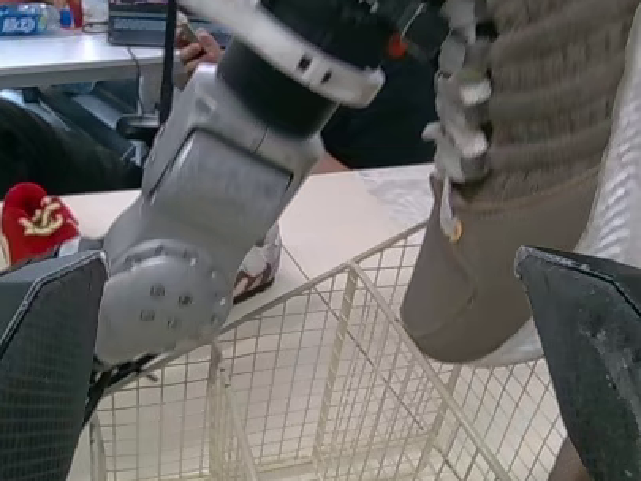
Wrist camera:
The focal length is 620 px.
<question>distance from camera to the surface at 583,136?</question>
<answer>Somewhere near 167 mm.</answer>
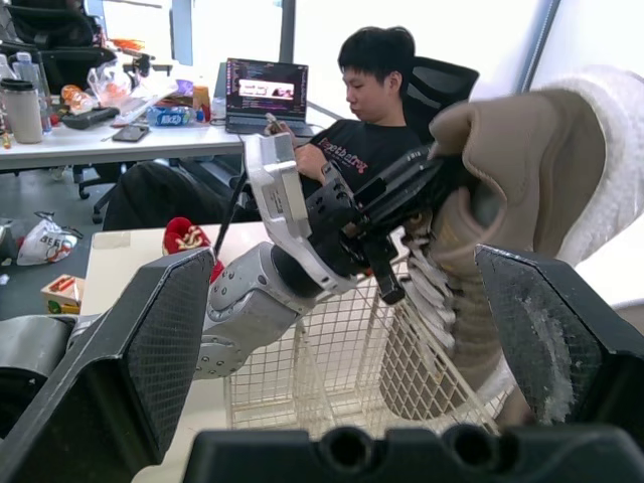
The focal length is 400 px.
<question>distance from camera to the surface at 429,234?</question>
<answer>Somewhere near 226 mm.</answer>
